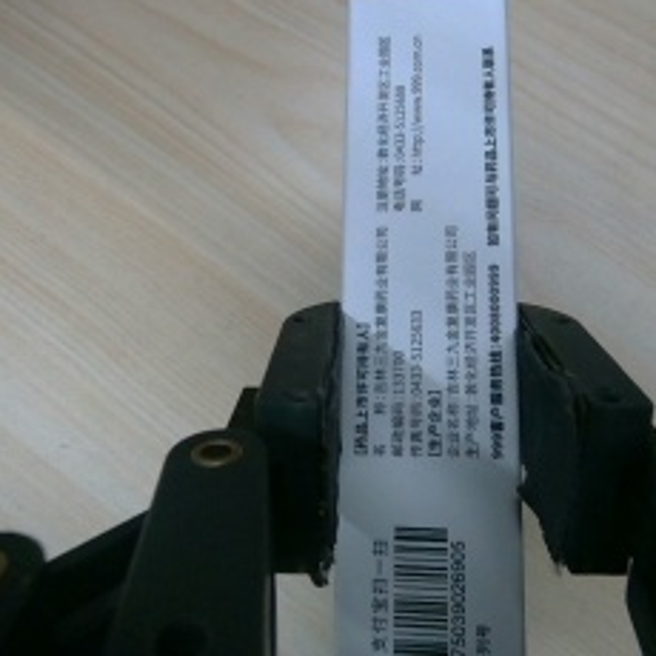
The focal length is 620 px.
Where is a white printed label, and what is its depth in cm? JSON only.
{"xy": [429, 588], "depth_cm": 8.0}
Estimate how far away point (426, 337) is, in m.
0.084
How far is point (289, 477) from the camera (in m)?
0.072
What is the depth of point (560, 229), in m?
0.204
